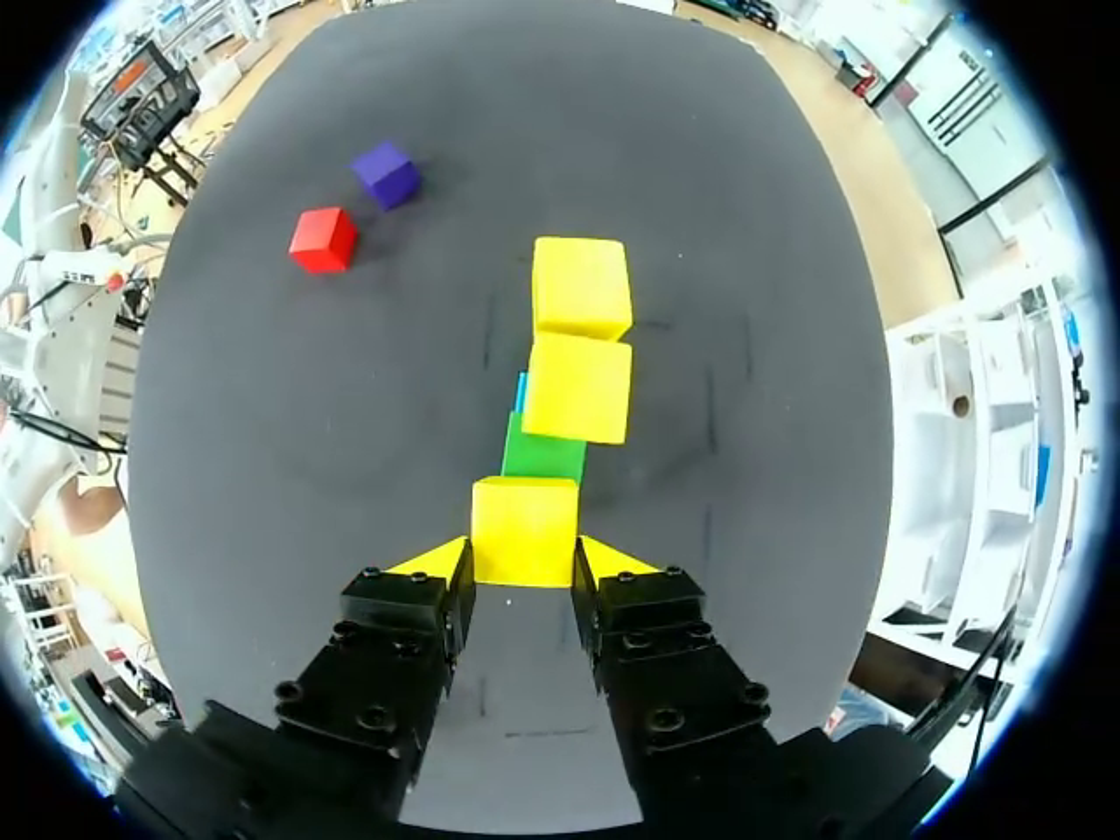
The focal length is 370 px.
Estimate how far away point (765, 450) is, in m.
0.200
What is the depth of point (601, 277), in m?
0.113
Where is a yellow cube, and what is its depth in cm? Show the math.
Position in the image: (525, 531)
Opposite edges: (471, 532), (576, 532)
Size in the image = 576 - 471 = 105 px
Actual size: about 2.8 cm
Distance from the camera = focal length * actual size / size in the image = 370 * 2.8 / 105 = 9.9 cm
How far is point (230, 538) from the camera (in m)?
0.175
